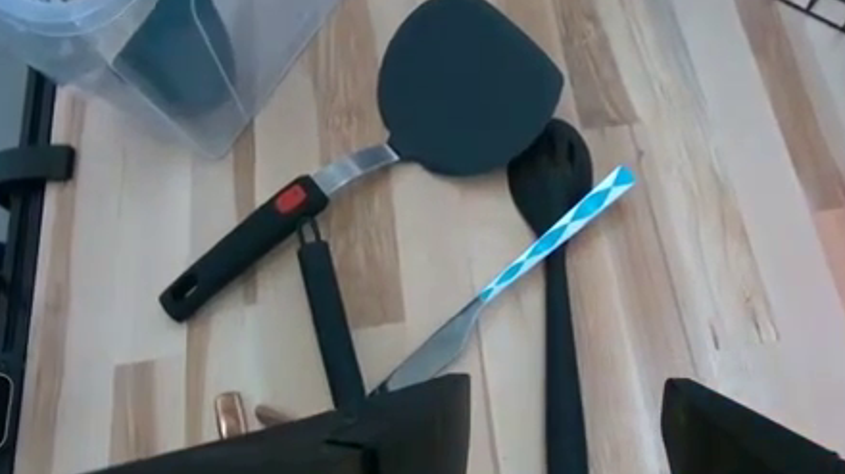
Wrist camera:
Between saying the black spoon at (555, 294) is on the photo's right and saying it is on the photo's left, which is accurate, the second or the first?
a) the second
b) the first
b) the first
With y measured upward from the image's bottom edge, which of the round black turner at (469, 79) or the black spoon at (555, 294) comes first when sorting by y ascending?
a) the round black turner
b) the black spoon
b) the black spoon
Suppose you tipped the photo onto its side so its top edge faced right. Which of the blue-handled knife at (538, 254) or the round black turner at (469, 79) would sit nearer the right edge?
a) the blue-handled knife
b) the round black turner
b) the round black turner
